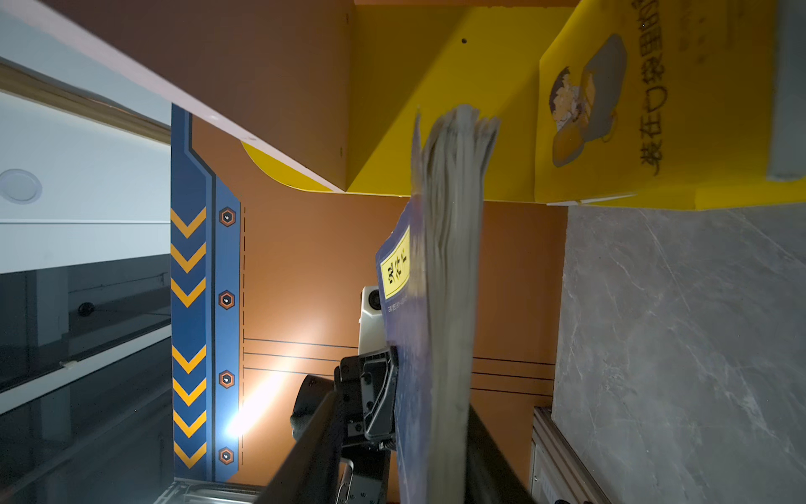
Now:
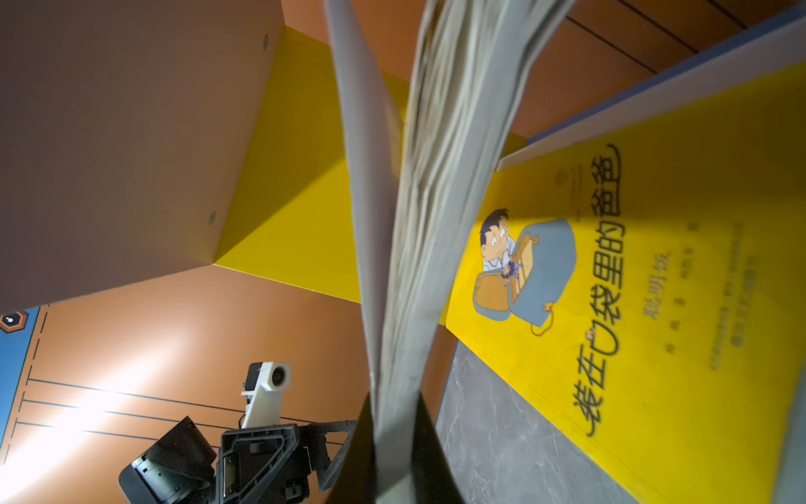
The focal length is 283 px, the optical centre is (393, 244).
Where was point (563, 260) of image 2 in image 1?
[618, 66]
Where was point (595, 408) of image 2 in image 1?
[657, 152]
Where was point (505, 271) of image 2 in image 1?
[575, 115]
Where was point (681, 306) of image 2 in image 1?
[703, 23]
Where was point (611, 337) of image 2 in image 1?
[660, 90]
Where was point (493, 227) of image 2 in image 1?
[559, 90]
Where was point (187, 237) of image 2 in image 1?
[333, 159]
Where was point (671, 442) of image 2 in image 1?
[709, 124]
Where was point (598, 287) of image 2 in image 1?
[646, 62]
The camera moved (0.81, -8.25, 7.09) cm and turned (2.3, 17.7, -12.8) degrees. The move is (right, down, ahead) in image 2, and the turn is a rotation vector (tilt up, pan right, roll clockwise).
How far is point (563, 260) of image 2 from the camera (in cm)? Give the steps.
In image 1: (618, 66)
Lens distortion: small, but non-square pixels can throw off triangulation
Depth by eye ≈ 16.2 cm
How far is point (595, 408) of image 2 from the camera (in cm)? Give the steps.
In image 1: (657, 152)
Lens distortion: small, but non-square pixels can throw off triangulation
Depth by eye ≈ 12.8 cm
